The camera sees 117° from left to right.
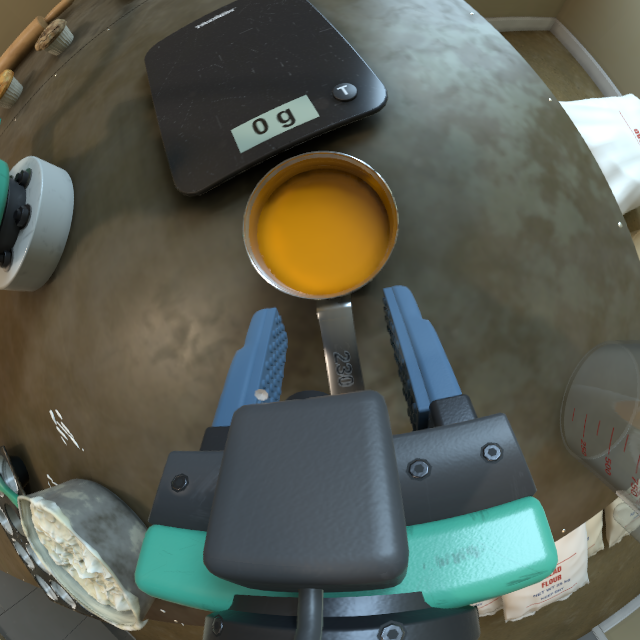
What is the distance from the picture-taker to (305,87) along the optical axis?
0.608 ft

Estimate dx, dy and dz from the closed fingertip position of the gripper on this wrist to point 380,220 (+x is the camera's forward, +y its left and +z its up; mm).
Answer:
(34, -27, 52)

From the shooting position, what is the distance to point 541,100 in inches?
6.98

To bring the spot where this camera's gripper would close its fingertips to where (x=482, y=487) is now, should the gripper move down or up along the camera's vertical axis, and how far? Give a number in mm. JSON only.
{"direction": "down", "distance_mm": 31}

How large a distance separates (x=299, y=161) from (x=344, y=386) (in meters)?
0.121

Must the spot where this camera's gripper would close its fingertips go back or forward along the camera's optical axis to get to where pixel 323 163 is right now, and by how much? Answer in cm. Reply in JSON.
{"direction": "forward", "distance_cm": 3.2}

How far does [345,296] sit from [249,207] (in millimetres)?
70

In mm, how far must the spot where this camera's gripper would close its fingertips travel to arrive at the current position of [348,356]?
31

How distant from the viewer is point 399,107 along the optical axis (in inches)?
7.66

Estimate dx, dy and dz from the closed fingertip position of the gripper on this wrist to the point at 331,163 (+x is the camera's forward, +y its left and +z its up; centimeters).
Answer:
(3.1, -0.1, 8.5)

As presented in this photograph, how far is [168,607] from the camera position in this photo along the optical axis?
23.0 cm

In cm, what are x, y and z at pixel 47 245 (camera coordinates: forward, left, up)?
(21.3, 25.8, 7.0)

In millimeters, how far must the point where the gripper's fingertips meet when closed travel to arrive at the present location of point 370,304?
77

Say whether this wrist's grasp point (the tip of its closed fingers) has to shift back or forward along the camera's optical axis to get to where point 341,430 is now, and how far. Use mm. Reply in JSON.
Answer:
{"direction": "back", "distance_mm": 86}

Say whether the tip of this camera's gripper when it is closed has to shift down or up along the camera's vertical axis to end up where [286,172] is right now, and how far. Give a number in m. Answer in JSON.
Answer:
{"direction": "up", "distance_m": 0.080}

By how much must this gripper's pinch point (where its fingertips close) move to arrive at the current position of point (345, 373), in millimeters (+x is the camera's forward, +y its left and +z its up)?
(23, -7, -28)

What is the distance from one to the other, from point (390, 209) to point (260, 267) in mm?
73

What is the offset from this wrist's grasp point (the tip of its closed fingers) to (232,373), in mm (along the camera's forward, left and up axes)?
(-32, 33, -19)

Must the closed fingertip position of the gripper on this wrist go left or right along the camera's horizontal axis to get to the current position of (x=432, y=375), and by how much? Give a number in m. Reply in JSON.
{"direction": "right", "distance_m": 0.024}

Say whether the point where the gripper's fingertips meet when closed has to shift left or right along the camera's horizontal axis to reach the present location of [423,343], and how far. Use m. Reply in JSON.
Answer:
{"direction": "right", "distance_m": 0.025}
